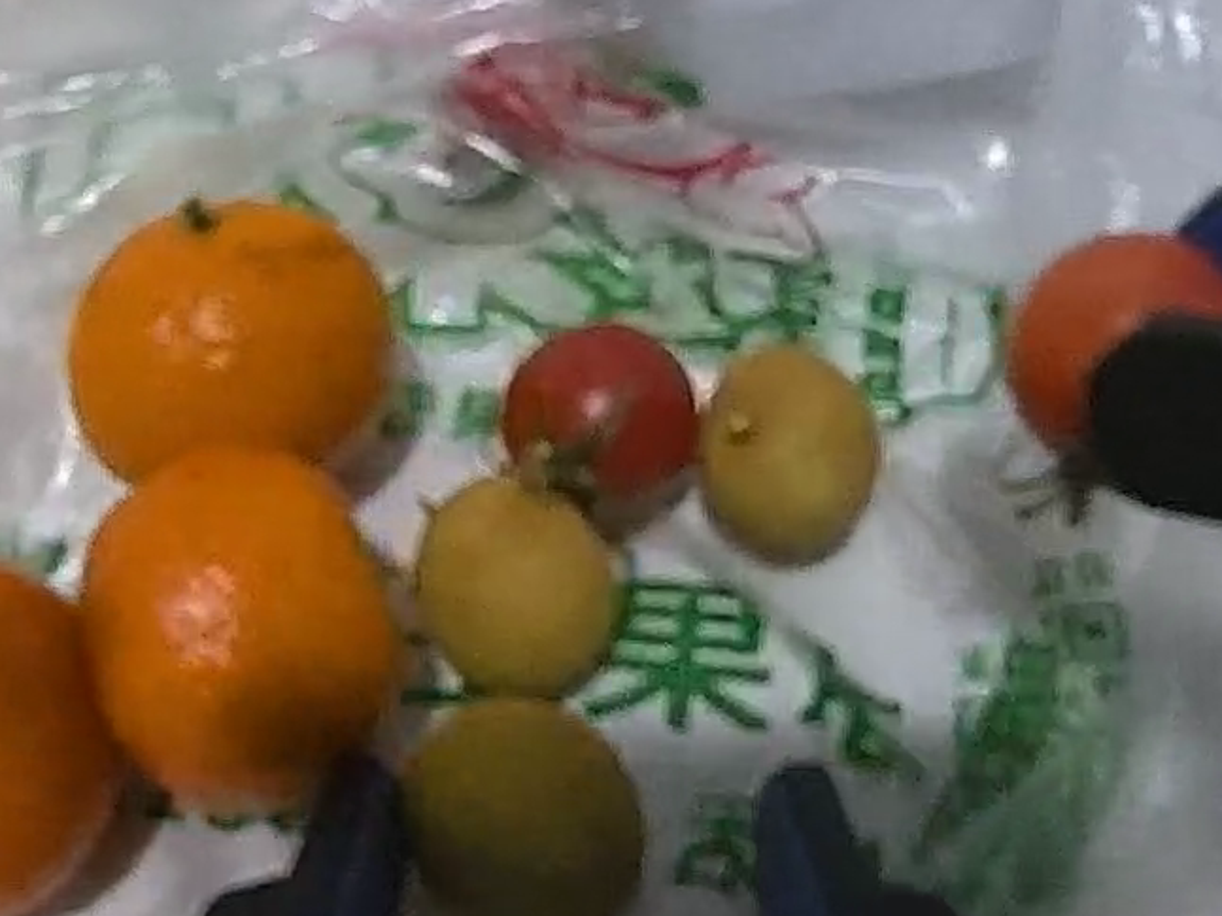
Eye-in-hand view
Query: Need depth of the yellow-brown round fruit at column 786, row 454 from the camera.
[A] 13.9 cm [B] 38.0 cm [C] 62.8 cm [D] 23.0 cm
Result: [A] 13.9 cm
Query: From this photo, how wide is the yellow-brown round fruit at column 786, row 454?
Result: 2.3 cm
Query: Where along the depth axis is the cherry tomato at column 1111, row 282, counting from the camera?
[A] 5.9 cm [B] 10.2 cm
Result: [B] 10.2 cm
